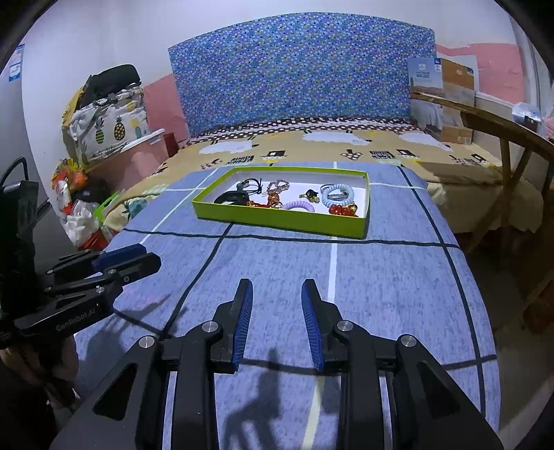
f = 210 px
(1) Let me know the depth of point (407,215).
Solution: about 283 millimetres
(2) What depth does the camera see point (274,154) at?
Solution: about 808 millimetres
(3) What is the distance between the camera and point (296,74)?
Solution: about 1126 millimetres
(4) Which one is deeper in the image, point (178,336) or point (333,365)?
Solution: point (178,336)
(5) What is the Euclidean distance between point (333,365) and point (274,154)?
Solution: about 826 millimetres
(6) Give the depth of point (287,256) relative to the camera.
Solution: about 256 millimetres
